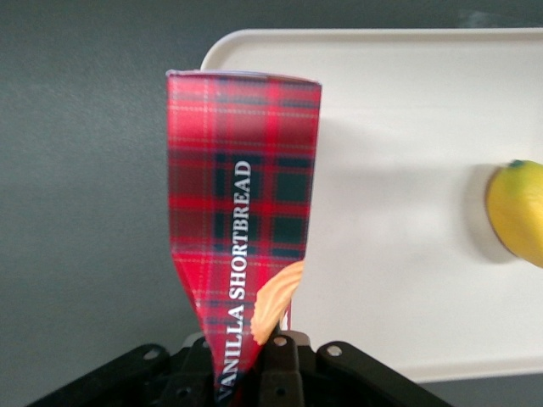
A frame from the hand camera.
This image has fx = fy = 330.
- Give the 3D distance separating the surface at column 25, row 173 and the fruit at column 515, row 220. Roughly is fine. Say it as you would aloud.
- Three hundred thirty-nine millimetres
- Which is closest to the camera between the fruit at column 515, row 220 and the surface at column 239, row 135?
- The surface at column 239, row 135
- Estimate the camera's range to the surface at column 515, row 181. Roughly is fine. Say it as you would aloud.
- Two hundred twenty-four millimetres
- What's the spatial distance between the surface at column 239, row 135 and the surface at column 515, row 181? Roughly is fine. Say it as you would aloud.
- Two hundred twenty-four millimetres
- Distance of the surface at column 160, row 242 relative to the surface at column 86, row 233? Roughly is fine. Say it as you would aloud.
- Fifty-three millimetres
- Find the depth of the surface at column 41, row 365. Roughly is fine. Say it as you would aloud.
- Two hundred fifty-three millimetres
